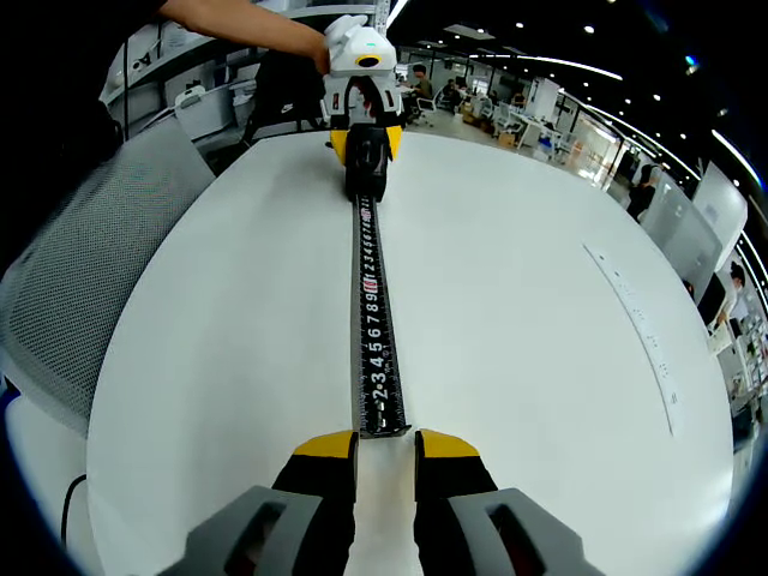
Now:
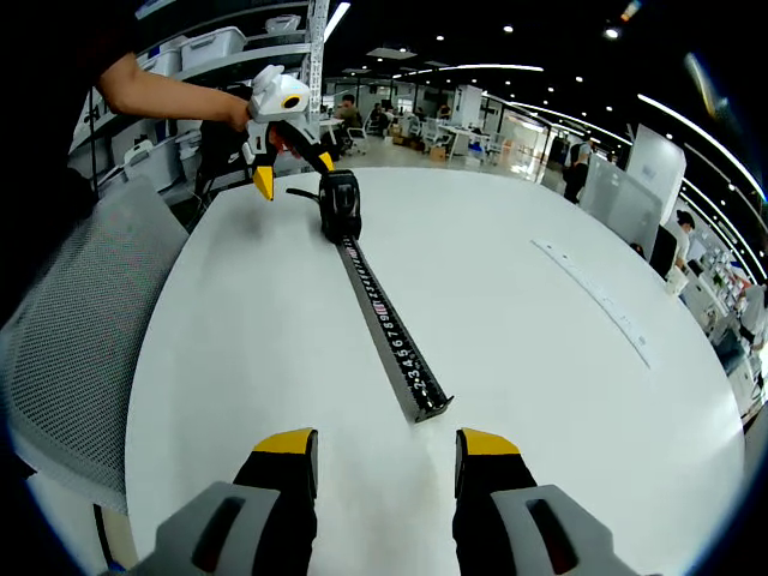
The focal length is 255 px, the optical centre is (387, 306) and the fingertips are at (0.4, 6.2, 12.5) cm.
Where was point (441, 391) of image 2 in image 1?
[401, 411]
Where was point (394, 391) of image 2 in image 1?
[350, 390]
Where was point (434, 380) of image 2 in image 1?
[399, 393]
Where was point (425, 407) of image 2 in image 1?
[376, 424]
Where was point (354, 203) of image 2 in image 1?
[379, 161]
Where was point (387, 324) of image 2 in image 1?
[370, 306]
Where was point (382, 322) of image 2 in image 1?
[365, 302]
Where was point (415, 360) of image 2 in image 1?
[387, 360]
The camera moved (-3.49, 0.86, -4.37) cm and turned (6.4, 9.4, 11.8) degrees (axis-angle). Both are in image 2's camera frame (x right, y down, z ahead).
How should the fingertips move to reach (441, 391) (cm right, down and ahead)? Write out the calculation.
In image 1: (401, 411)
Lens distortion: small
Corrected for the turn = (401, 411) rotated by (-6.4, -9.4, -11.8) degrees = (384, 445)
Shift in x = 384 - 441 = -57 px
Pixels from centre = 384 - 387 = -3 px
Depth = (focal length * move right - pixels from centre * move ahead) / shift = (255 * (-3.49) - (-3) * (-4.37)) / (-57) = (-889.95 - 13.11) / (-57) = -903.06 / (-57) = 15.8 cm
Right of the camera ≈ 3.5 cm
Down from the camera ≈ 5.6 cm
Offset = (right, down, depth) - fingertips = (3.5, 5.6, 15.8) - (0.4, 6.2, 12.5) = (3.1, -0.6, 3.3) cm
Would the fingertips close on that exact spot? no
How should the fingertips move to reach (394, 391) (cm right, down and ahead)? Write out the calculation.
In image 1: (350, 390)
Lens distortion: small
Corrected for the turn = (350, 390) rotated by (-6.4, -9.4, -11.8) degrees = (326, 437)
Shift in x = 326 - 394 = -68 px
Pixels from centre = 326 - 387 = -61 px
Depth = (focal length * move right - pixels from centre * move ahead) / shift = (255 * (-3.49) - (-61) * (-4.37)) / (-68) = (-889.95 - 266.57) / (-68) = -1156.52 / (-68) = 17.0 cm
Right of the camera ≈ 0.5 cm
Down from the camera ≈ 6.0 cm
Offset = (right, down, depth) - fingertips = (0.5, 6.0, 17.0) - (0.4, 6.2, 12.5) = (0.1, -0.2, 4.5) cm
Would the fingertips close on that exact spot? no
